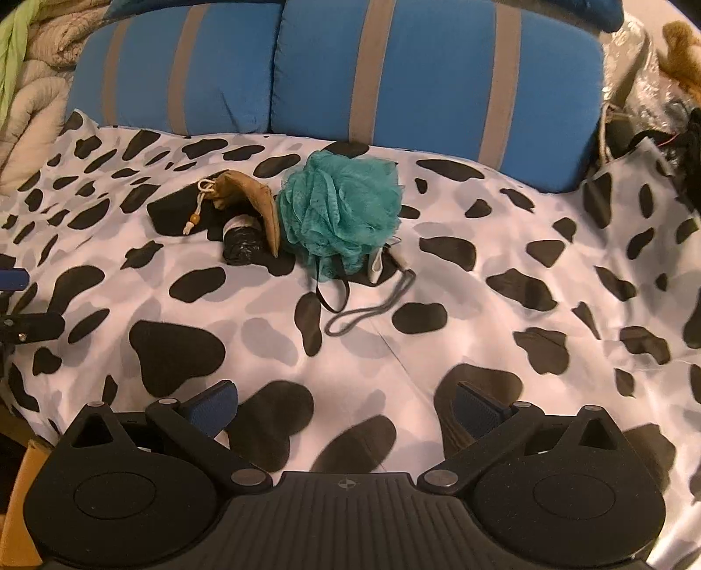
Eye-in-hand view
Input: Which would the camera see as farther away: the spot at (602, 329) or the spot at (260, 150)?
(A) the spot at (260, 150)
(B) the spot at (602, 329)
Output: A
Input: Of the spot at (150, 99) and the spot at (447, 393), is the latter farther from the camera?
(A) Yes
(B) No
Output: B
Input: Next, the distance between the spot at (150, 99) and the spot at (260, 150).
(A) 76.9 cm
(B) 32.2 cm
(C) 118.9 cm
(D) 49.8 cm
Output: B
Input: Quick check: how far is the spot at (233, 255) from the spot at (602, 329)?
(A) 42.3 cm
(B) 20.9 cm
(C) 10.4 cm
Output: A
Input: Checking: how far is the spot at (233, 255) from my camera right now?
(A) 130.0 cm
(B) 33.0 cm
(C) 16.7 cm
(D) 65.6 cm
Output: B
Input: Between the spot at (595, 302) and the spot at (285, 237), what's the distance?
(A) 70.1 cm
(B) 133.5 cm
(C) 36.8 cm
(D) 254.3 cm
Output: C
